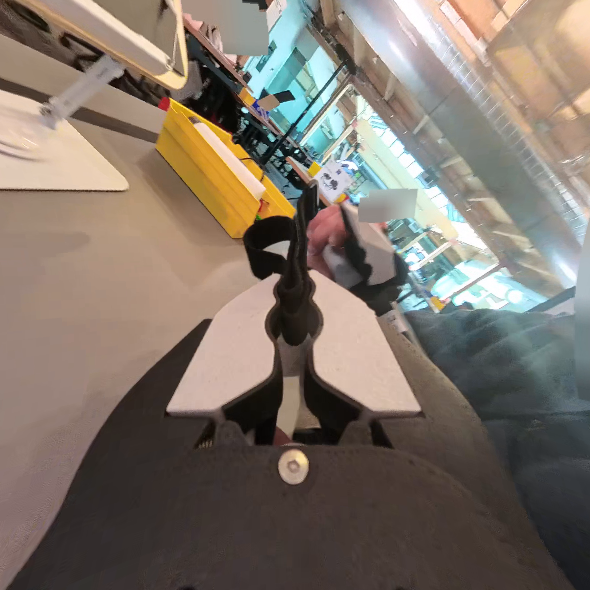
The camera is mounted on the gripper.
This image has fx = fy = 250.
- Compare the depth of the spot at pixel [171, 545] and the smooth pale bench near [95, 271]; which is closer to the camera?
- The spot at pixel [171, 545]
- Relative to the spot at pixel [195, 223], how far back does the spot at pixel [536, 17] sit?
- 2194 mm
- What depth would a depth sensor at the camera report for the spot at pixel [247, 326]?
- 89 mm
